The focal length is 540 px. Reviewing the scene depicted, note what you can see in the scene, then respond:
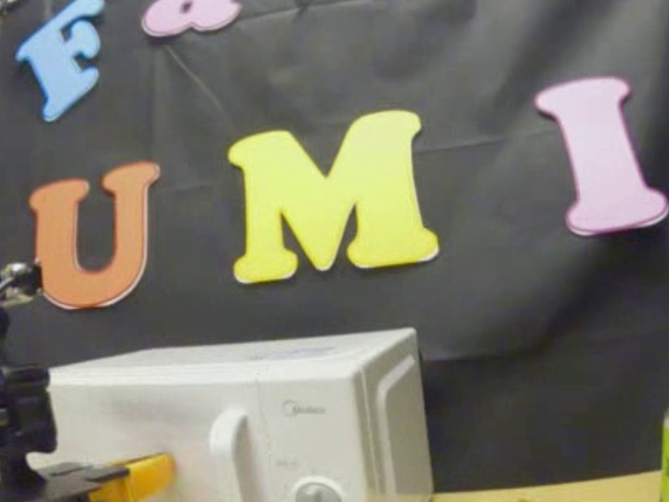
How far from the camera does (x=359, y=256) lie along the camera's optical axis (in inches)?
34.20

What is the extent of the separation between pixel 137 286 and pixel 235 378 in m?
0.654

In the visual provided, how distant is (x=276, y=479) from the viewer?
38.9 centimetres

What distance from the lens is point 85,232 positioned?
1028 millimetres

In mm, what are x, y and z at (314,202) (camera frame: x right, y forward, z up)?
(-34, 910, 96)

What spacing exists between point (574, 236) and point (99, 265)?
88.1 centimetres

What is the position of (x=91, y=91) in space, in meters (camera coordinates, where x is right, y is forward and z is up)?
(-0.548, 1.070, 0.421)

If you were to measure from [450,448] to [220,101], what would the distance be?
2.731 feet

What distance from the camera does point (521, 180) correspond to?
2.631 feet

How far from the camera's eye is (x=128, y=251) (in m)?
0.993

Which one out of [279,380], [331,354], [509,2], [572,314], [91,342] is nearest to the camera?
[279,380]

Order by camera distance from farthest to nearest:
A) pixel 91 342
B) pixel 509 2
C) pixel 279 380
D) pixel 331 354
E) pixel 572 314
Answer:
pixel 91 342, pixel 509 2, pixel 572 314, pixel 331 354, pixel 279 380

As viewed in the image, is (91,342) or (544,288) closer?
(544,288)

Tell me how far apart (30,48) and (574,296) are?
1.348 metres

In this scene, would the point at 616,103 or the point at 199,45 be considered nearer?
the point at 616,103

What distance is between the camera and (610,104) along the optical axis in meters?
0.771

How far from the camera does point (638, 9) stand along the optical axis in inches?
30.50

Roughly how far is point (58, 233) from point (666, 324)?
3.801 ft

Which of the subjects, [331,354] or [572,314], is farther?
[572,314]

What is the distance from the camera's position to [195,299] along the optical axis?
0.944m

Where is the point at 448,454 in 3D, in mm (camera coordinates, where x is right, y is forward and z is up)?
(179, 762, -362)

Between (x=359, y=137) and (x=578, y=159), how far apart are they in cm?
37.2

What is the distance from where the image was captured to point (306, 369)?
1.332 ft
